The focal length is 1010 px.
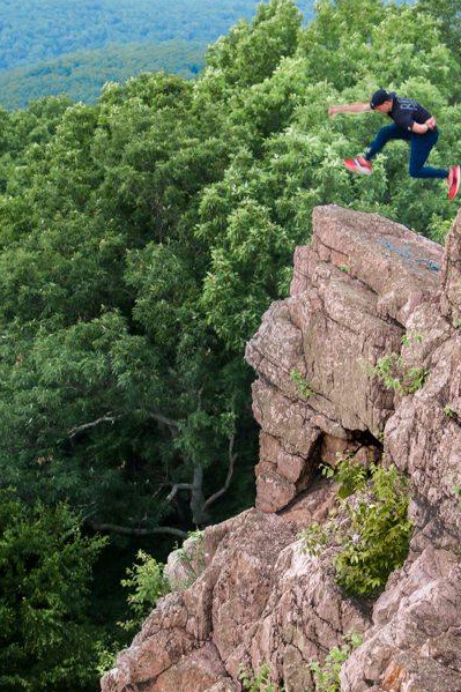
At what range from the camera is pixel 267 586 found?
18.6m

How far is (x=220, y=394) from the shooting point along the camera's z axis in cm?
3028

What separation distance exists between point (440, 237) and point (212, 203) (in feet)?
22.4

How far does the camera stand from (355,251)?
69.1ft

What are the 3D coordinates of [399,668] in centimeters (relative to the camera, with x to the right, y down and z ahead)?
(211, 402, 1262)

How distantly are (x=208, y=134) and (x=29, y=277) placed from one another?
7.64 metres

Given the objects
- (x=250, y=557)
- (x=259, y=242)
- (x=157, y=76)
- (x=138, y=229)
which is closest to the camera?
(x=250, y=557)

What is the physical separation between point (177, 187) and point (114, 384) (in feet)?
23.1

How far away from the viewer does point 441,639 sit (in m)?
12.8

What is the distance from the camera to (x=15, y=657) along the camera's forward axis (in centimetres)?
2504

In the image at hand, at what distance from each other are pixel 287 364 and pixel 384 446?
13.0 ft

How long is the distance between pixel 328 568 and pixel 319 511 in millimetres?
3989

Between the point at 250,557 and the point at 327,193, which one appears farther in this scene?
the point at 327,193

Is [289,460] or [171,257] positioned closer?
[289,460]

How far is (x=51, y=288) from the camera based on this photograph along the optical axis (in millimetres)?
30875

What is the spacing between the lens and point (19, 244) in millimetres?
34464

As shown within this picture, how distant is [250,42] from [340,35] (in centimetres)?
398

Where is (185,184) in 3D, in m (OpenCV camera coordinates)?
(-1.43, -5.13, 31.95)

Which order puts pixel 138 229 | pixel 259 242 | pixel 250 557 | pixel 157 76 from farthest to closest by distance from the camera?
pixel 157 76
pixel 138 229
pixel 259 242
pixel 250 557

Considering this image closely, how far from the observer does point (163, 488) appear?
35172 mm

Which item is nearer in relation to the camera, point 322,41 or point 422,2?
point 322,41

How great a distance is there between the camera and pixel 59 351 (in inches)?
1116

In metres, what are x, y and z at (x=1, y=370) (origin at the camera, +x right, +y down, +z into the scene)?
(-6.56, 0.69, 29.27)
